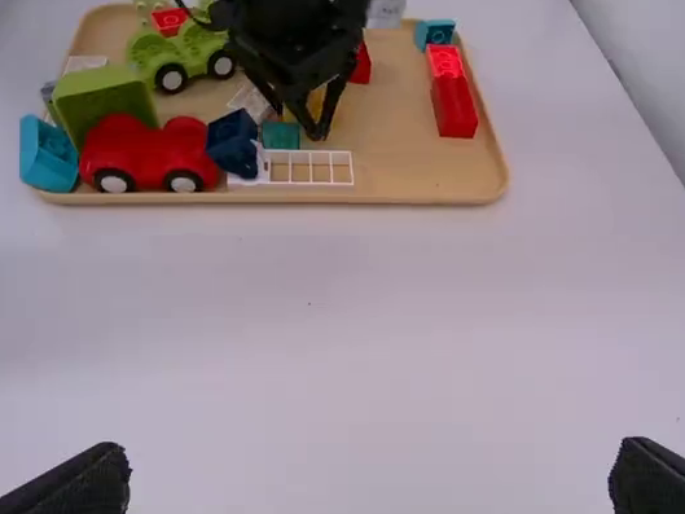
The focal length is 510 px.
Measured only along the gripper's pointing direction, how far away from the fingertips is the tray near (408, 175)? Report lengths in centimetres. 35.3
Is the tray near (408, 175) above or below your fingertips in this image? Above
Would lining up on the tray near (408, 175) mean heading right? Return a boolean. True
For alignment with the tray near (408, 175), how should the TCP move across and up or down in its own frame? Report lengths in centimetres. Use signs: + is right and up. 2.9, -3.2
